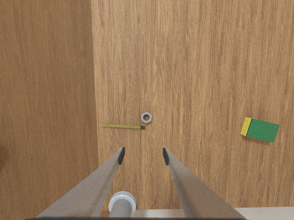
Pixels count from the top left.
<question>Along the viewing direction, how far away is the sponge at (x=259, y=129)?</question>
<answer>41.4 centimeters</answer>
<question>Which one's further back, the point at (x=50, y=10) or the point at (x=130, y=154)?</question>
<answer>the point at (x=50, y=10)</answer>
<question>Need depth of the point at (x=127, y=120) from the camera.</question>
<answer>43.3 centimeters</answer>
<question>how far is the pencil at (x=122, y=126) from the sponge at (x=259, y=129) in real life</question>
<answer>42.1 centimeters</answer>
<question>Is the nut at (x=147, y=120) less than 24 centimeters out from the lens? (yes/no)</question>
<answer>no</answer>
<question>What depth does the camera see the pencil at (x=122, y=126) at?</question>
<answer>42.6 centimeters</answer>
